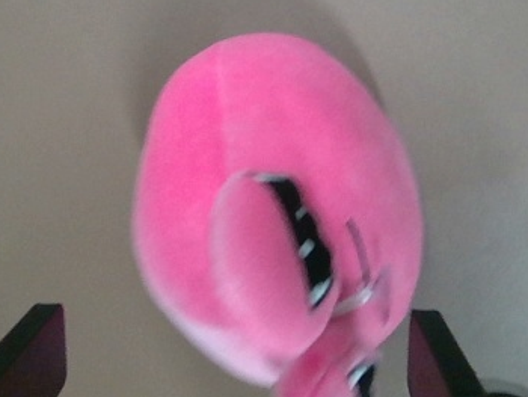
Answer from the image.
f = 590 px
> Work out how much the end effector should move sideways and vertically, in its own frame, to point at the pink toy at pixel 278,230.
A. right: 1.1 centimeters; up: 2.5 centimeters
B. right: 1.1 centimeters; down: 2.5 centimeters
A
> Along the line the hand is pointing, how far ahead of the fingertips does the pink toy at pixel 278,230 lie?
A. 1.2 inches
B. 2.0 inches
A
